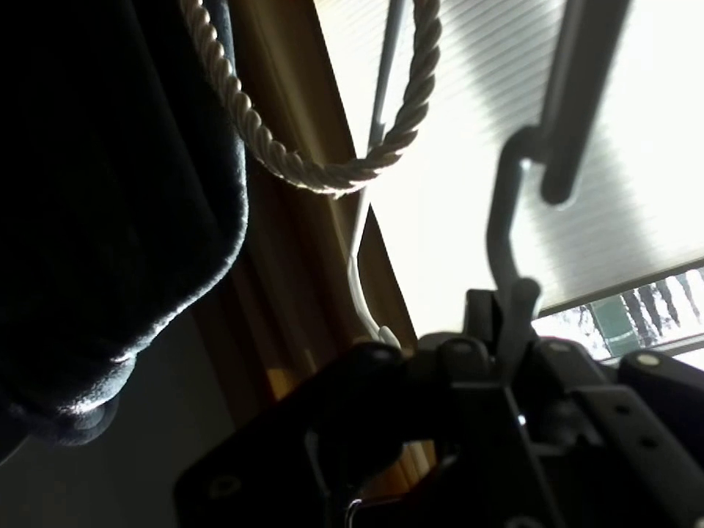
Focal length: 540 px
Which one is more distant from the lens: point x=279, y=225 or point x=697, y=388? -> Point x=279, y=225
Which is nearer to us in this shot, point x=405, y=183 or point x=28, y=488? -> Point x=28, y=488
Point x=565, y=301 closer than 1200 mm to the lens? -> Yep
